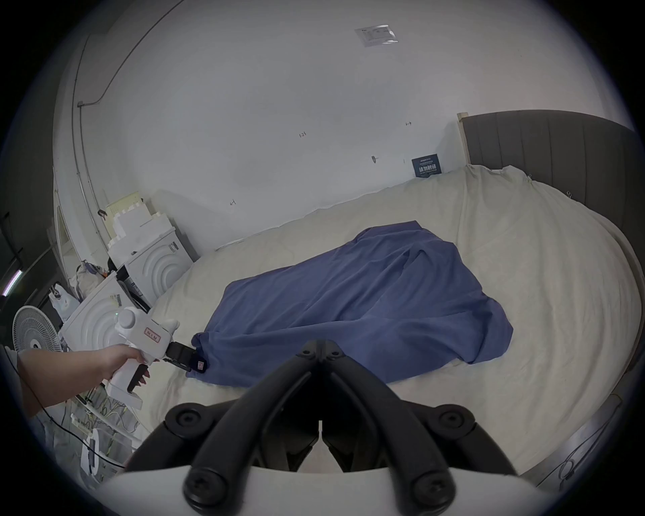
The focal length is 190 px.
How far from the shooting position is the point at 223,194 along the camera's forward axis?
1.199 m

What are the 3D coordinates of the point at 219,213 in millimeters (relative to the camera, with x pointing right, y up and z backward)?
(-772, 337, -1277)

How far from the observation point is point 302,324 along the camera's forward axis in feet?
1.116

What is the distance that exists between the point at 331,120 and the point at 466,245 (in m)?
0.982

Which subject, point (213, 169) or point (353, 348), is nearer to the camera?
point (353, 348)

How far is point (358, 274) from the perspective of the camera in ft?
1.287

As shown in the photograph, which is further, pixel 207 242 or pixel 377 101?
pixel 207 242

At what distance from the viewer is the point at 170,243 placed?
1194 mm

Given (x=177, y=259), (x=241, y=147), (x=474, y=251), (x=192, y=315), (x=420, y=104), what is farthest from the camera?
(x=177, y=259)

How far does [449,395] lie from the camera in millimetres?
154

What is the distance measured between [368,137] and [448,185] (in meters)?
0.542

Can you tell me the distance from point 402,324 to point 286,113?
1.197 meters

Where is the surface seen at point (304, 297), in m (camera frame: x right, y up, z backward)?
(-0.040, -0.086, -0.406)

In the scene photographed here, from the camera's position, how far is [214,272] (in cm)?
83.0

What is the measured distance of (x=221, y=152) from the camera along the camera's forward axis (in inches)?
41.04

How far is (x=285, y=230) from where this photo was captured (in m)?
0.955

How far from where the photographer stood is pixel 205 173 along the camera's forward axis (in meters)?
1.127

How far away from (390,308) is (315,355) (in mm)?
234

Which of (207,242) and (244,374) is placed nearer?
(244,374)

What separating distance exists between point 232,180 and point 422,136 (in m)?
1.240

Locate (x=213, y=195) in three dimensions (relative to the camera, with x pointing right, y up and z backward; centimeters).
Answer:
(-80.7, 46.2, -121.0)

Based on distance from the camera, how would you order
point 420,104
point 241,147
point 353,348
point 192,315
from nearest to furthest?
point 353,348 < point 192,315 < point 420,104 < point 241,147

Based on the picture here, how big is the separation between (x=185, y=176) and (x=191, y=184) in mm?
90
